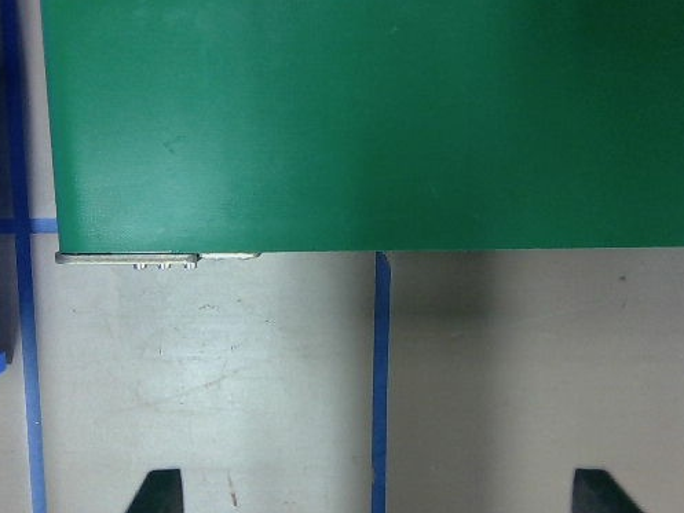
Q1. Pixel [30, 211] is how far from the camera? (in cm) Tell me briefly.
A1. Pixel [30, 211] is at a depth of 41.9 centimeters.

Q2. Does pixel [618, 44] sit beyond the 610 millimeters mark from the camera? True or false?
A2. False

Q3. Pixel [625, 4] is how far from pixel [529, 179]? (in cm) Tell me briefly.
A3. Measured point to point, pixel [529, 179] and pixel [625, 4] are 10.4 centimeters apart.

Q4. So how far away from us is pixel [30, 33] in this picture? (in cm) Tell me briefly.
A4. Pixel [30, 33] sits 40.1 centimeters from the camera.

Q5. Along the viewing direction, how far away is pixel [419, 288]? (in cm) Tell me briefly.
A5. Pixel [419, 288] lies at roughly 43.1 centimeters from the camera.

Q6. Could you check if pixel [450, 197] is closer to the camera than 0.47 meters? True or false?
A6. True

